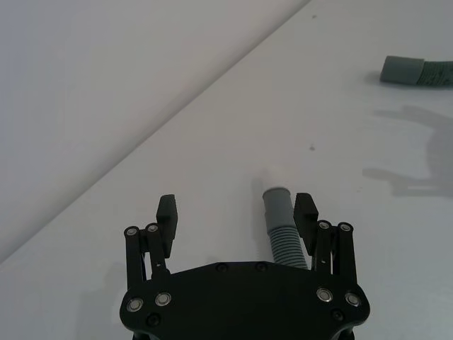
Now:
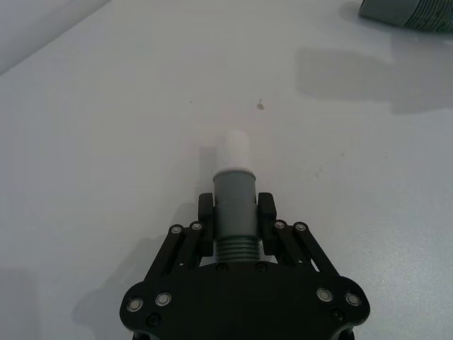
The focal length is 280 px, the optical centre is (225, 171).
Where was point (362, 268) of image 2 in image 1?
[396, 254]
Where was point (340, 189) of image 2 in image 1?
[375, 201]
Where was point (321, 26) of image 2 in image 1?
[351, 90]
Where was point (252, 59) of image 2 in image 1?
[302, 119]
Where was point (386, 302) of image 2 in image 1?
[418, 277]
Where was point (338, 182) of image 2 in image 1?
[373, 197]
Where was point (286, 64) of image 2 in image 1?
[326, 120]
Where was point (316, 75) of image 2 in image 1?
[350, 125]
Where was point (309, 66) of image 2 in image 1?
[344, 119]
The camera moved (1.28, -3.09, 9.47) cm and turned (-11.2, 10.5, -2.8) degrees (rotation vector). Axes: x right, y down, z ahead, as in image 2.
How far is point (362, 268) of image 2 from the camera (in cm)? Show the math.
Match in image 1: (396, 254)
Lens distortion: small
Without the rotation = (396, 254) rotated by (11.2, -10.5, 2.8) degrees = (325, 199)
Parallax in y = 199 - 268 = -69 px
Pixels from centre = 199 - 171 = 28 px
Depth = (focal length · move down - pixels from centre · move ahead) / parallax = (280 · (-3.09) - 28 · 9.47) / (-69) = (-865.2 - 265.16) / (-69) = -1130.36 / (-69) = 16.4 cm
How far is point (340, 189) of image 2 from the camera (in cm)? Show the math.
Match in image 1: (375, 201)
Lens distortion: small
Without the rotation = (375, 201) rotated by (11.2, -10.5, 2.8) degrees = (314, 151)
Parallax in y = 151 - 189 = -38 px
Pixels from centre = 151 - 171 = -20 px
Depth = (focal length · move down - pixels from centre · move ahead) / parallax = (280 · (-3.09) - (-20) · 9.47) / (-38) = (-865.2 - (-189.4)) / (-38) = -675.8 / (-38) = 17.8 cm
